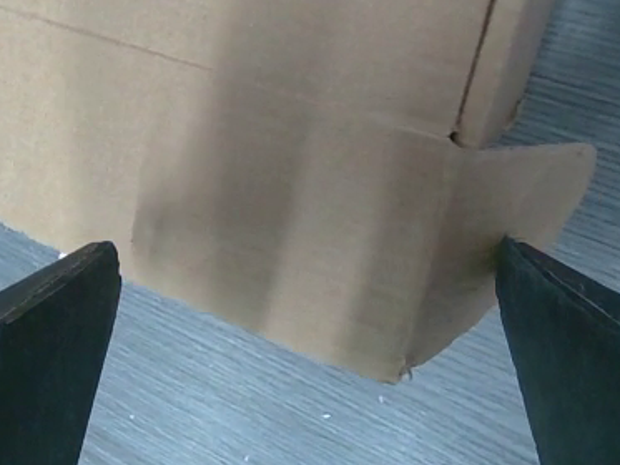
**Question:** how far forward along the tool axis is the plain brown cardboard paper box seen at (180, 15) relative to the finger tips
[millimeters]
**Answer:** 30 mm.

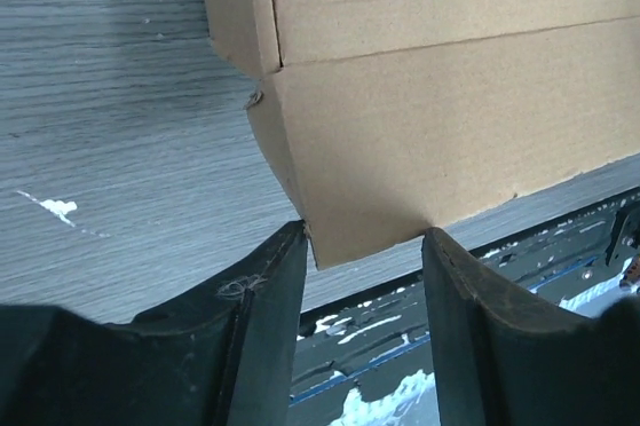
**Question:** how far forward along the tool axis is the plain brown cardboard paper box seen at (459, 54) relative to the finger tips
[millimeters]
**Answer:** 39 mm.

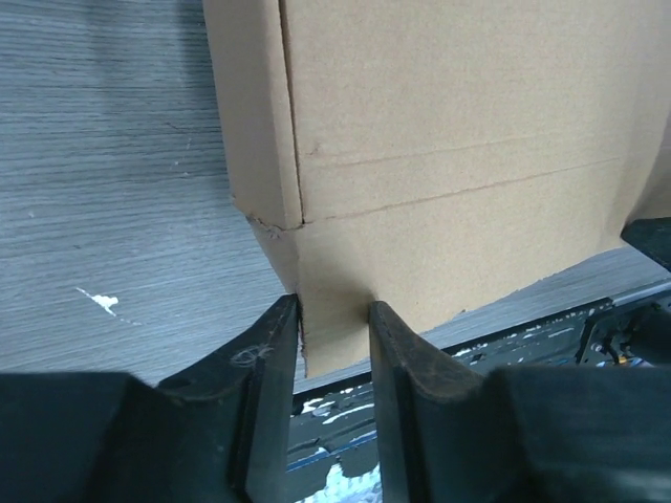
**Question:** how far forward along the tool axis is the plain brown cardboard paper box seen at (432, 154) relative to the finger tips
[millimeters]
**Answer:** 39 mm.

